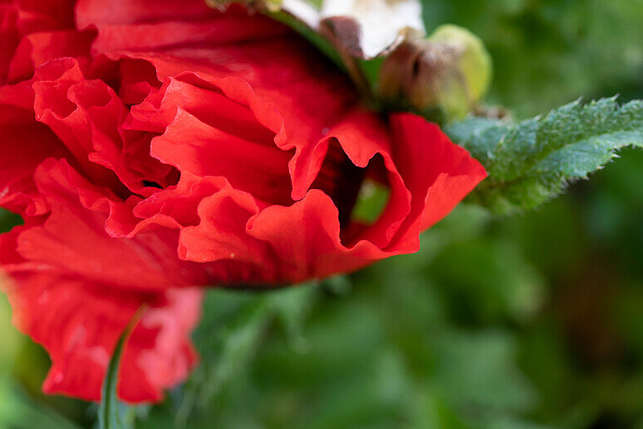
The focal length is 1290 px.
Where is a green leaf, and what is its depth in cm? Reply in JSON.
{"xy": [559, 147], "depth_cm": 24.6}
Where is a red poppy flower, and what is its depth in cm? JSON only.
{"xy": [163, 147], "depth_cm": 22.3}
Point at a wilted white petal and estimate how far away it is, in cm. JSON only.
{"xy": [371, 18], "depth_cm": 26.2}
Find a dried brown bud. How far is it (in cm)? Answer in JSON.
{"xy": [438, 73], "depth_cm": 26.2}
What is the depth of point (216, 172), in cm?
23.1
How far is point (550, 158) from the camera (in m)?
0.246
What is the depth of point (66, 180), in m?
0.232
